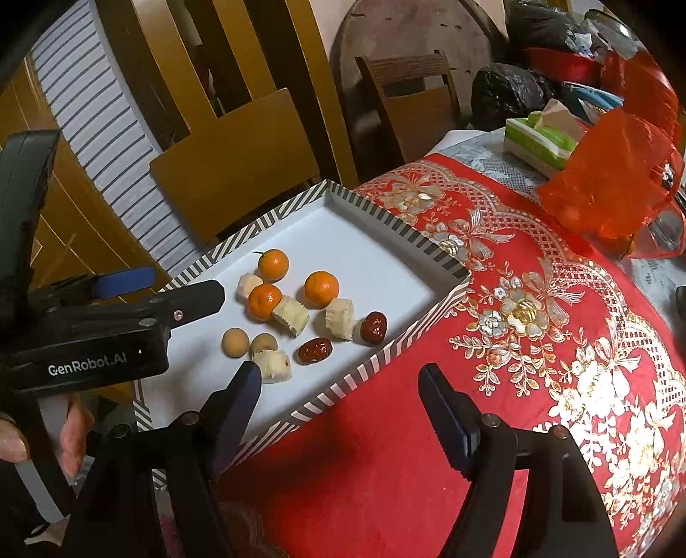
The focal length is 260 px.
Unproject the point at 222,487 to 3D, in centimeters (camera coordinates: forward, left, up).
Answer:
(16.4, 9.8, -16.2)

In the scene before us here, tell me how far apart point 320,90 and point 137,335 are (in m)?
0.76

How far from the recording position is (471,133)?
0.66m

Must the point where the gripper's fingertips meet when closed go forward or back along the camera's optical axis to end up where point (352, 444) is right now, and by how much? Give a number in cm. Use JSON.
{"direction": "forward", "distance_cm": 4.3}

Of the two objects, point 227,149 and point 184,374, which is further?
point 227,149

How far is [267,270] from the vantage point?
10.36 inches

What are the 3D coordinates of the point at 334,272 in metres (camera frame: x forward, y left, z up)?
(0.268, 0.004, 0.024)

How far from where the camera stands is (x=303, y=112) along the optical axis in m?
0.61

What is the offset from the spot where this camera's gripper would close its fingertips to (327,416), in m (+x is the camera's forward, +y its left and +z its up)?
(0.060, 0.009, -0.056)

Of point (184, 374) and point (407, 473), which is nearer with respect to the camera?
point (407, 473)

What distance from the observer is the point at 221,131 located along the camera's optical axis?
1.595ft

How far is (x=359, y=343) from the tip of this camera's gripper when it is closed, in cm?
9.0

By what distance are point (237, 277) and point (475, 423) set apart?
0.949ft

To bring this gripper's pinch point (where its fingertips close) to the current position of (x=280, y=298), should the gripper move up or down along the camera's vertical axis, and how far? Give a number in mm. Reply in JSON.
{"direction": "up", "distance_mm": 34}

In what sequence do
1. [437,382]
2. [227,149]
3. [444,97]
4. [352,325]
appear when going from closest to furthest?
[437,382] < [352,325] < [227,149] < [444,97]

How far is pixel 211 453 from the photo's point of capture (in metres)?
0.06

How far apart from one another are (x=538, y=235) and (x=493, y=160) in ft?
0.65

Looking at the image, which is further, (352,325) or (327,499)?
(352,325)

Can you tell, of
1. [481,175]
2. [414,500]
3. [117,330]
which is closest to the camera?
[117,330]

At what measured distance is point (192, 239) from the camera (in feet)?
2.13

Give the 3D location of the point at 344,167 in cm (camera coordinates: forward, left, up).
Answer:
(78.6, -2.3, 42.1)

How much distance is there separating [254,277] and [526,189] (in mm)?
394

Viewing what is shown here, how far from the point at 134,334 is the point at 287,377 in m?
0.15

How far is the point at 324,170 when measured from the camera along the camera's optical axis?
77.5 cm

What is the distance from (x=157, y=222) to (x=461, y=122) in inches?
41.17

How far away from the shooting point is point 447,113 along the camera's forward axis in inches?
27.27

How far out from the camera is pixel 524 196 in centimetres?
28.7
